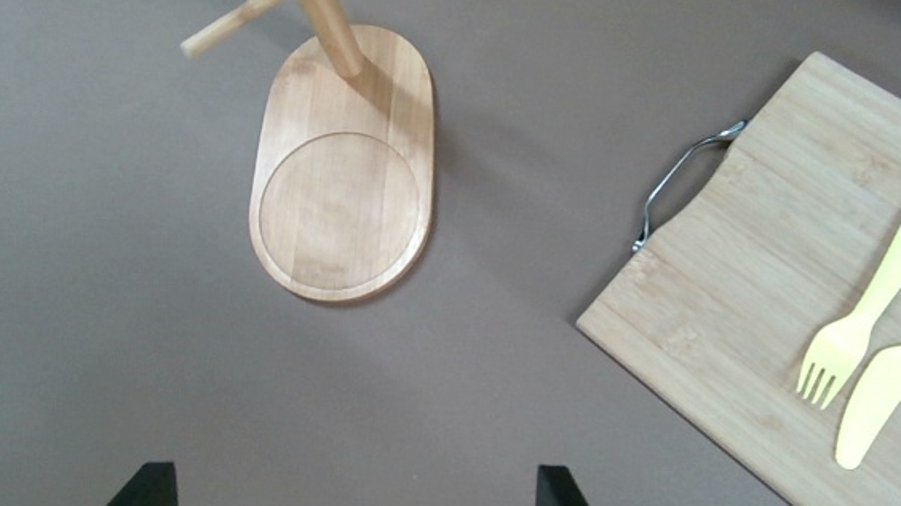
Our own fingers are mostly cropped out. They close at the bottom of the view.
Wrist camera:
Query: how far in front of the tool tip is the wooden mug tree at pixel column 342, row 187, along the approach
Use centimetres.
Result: About 29.9cm
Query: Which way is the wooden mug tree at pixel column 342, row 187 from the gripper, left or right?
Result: Left
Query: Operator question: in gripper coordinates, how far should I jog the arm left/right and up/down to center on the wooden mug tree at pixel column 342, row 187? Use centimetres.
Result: 2.8cm to the left, 9.4cm up
